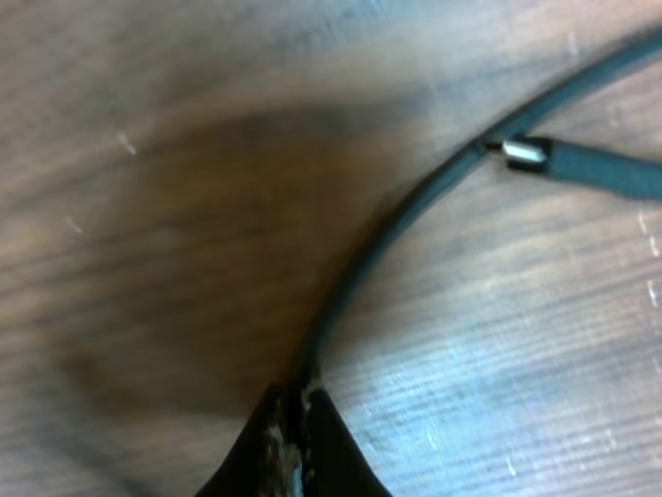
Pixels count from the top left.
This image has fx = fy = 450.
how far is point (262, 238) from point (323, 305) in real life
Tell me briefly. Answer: Somewhere around 2 centimeters.
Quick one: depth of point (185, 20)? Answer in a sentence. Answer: The depth is 8 centimeters.
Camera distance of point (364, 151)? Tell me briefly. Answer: Maybe 8 centimeters.
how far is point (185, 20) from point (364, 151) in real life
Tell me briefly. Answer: Close to 4 centimeters.
